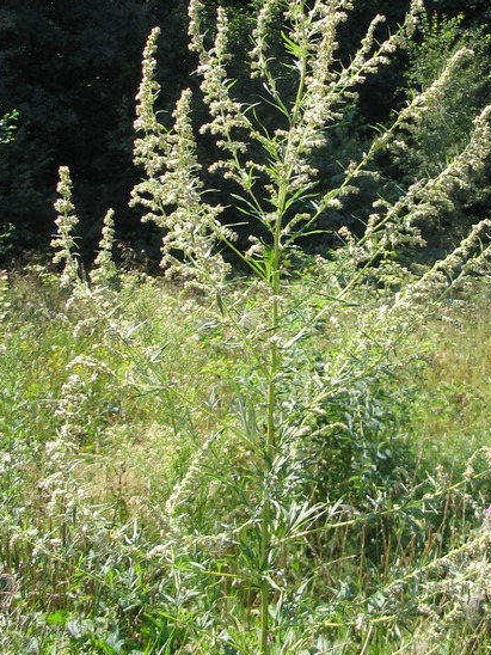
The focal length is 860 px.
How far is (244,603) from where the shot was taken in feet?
10.5

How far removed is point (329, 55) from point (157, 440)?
7.53 ft

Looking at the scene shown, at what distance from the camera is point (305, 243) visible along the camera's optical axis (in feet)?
42.6

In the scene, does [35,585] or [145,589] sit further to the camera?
[35,585]

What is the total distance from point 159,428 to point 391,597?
2.18 meters

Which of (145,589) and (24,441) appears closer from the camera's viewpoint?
(145,589)

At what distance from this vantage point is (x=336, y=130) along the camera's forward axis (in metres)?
13.3

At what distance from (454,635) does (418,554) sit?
24.8 inches

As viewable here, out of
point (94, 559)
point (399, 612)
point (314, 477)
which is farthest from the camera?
point (314, 477)

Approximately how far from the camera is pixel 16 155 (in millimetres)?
14284

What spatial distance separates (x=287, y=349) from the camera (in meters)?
2.33

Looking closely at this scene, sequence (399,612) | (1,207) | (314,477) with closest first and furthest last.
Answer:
(399,612) → (314,477) → (1,207)

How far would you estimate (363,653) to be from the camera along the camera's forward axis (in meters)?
2.57

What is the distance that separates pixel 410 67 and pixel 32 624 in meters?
15.7

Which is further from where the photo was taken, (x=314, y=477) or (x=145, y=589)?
(x=314, y=477)

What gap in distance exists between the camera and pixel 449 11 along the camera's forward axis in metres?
20.0

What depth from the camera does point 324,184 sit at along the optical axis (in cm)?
1345

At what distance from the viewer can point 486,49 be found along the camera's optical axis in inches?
657

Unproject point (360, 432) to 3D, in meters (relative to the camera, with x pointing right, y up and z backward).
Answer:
(0.47, -0.43, -3.52)

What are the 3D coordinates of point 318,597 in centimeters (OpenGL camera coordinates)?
(27, -98, -318)

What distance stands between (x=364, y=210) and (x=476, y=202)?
10.3 ft

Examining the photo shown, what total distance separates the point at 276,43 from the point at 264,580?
34.6ft

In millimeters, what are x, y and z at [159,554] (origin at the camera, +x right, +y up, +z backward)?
(-215, -568, -2210)
